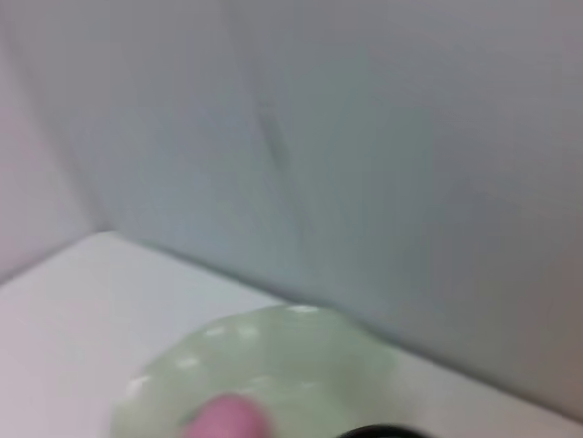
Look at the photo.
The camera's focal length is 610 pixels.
**Find how much deeper the point at 1,289 is than the point at 278,135 in this image. (in centimetres)**
The difference in camera distance, the point at 1,289 minus the point at 278,135, is 28.1cm.

**What's the distance between the point at 328,362 and the point at 201,228? (in centimetres)**
The Euclidean distance from the point at 328,362 to the point at 201,228 measures 25.1cm.

**Is it the point at 139,43 or the point at 201,228 that's farther from the camera?**
When the point at 139,43 and the point at 201,228 are compared by camera distance, the farther is the point at 201,228.

**What is the Euclidean distance between the point at 301,68 and the point at 565,60? (in centimetres)**
The point at 301,68 and the point at 565,60 are 19.2cm apart.

**In this picture, how far from the camera is the point at 328,362? (in centimetres)**
The distance between the lens and the point at 328,362 is 48.9cm.

**If you measured from the camera, would the point at 565,60 or the point at 301,68 be closer?**
Out of the point at 565,60 and the point at 301,68, closest to the camera is the point at 565,60.

**need distance the point at 1,289 to the point at 278,135
(in centimetres)**
The point at 278,135 lies at a distance from the point at 1,289 of about 47.7cm.

